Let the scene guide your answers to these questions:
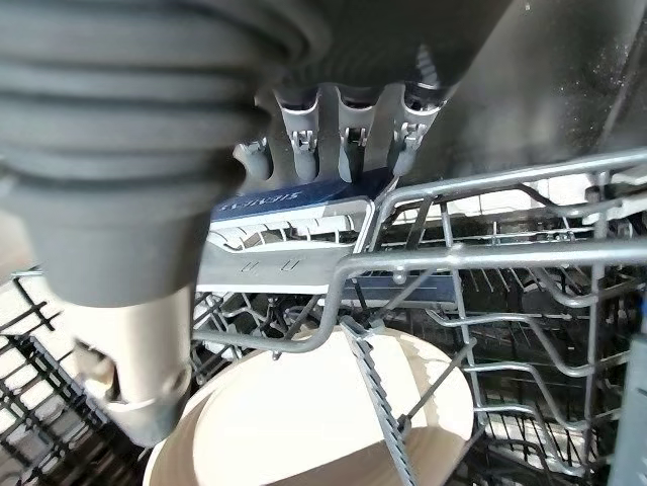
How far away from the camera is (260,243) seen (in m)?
0.255

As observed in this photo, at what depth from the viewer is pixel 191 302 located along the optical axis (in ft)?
0.233

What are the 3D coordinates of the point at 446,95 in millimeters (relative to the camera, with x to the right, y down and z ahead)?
(48, -56, 111)

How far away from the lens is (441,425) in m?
0.272

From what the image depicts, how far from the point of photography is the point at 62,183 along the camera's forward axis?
1.79 inches

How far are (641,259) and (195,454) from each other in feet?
0.873

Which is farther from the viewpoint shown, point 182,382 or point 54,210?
point 182,382

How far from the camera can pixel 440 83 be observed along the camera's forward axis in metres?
0.101

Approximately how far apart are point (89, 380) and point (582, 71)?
26.7 centimetres

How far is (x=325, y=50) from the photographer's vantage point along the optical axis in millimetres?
64

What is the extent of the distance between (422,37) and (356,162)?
0.359 ft

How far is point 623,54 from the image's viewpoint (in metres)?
0.167

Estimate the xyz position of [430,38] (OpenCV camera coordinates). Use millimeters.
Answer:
(27, -49, 71)

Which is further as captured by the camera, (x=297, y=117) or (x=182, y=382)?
(x=297, y=117)

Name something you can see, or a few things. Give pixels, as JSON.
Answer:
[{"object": "cream plate", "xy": [334, 425]}]

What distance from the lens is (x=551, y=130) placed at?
0.212m

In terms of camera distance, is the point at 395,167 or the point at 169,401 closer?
the point at 169,401
